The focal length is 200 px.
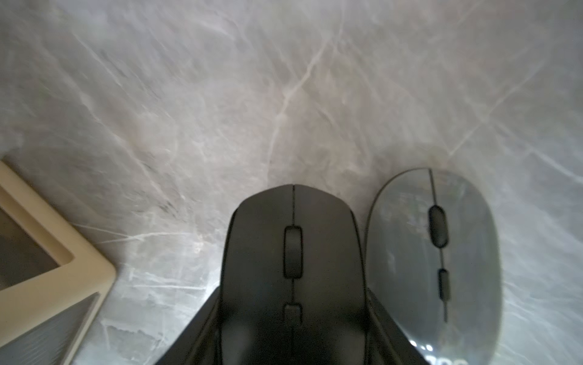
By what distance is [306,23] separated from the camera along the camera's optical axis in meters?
0.121

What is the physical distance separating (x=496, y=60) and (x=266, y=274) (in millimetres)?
151

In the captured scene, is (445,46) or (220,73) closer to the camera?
(445,46)

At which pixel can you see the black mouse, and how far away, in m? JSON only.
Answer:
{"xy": [293, 240], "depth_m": 0.077}

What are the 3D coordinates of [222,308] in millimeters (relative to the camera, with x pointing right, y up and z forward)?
(-25, -43, 75)

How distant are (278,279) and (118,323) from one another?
0.600 feet

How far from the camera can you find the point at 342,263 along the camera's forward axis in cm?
7.7

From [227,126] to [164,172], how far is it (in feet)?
0.189

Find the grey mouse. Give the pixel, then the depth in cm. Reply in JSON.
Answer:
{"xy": [435, 253], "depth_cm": 9.3}

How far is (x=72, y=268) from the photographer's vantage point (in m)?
0.137

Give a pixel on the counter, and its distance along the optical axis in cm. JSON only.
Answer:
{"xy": [220, 94], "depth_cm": 13.5}

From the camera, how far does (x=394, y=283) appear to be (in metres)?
0.098

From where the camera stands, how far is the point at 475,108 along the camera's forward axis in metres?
0.110

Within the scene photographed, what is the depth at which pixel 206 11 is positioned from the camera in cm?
13.2

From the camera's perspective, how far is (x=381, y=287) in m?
0.101

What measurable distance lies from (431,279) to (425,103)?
0.085 m

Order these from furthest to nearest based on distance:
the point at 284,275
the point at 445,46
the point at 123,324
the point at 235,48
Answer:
the point at 123,324
the point at 235,48
the point at 445,46
the point at 284,275

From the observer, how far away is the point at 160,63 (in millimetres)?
141

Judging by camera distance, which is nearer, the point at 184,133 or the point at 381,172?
the point at 381,172

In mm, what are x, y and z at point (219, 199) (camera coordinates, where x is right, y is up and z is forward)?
(-49, -11, 141)
